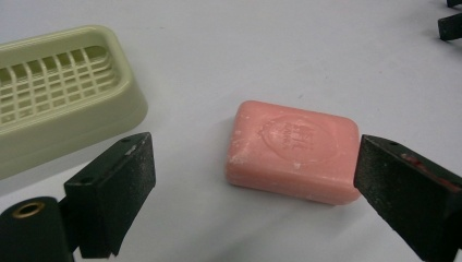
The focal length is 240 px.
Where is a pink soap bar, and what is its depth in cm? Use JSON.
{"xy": [294, 145], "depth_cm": 13.3}
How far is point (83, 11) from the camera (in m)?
0.25
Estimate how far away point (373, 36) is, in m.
0.25
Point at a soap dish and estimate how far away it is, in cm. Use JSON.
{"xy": [47, 66], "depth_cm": 17.9}
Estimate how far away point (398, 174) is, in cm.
7.1
